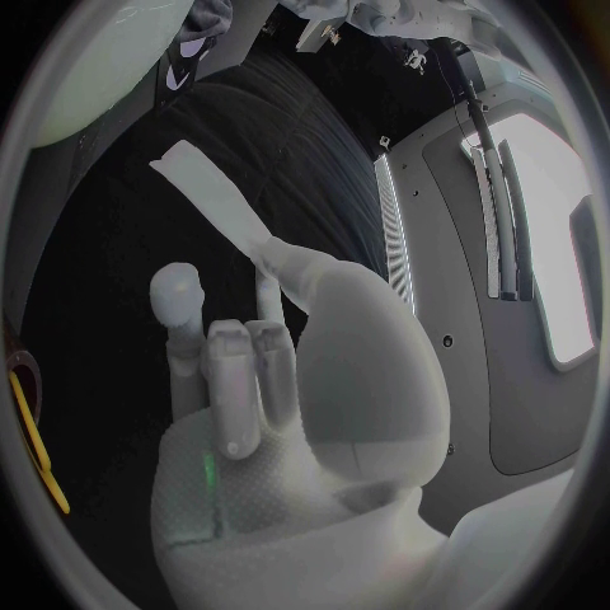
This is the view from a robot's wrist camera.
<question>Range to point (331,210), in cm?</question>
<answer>about 110.8 centimeters</answer>
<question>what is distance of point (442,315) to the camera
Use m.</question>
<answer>about 1.028 meters</answer>
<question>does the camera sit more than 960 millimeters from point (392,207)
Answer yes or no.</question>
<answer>yes</answer>
